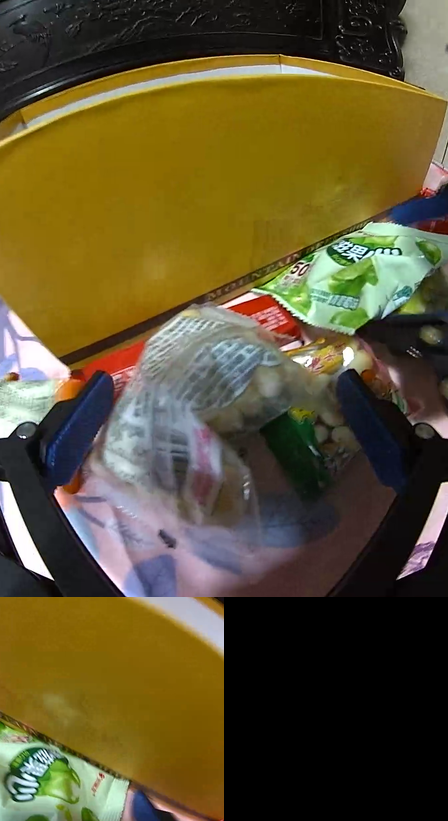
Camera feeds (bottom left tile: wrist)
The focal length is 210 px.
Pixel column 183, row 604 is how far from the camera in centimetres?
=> approx. 23.3 cm
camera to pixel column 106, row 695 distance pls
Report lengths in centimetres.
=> approx. 8.3 cm
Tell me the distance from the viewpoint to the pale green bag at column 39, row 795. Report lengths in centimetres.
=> approx. 7.9 cm
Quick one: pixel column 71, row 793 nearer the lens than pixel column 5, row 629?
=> no
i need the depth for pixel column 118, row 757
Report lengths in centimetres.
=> approx. 11.2 cm
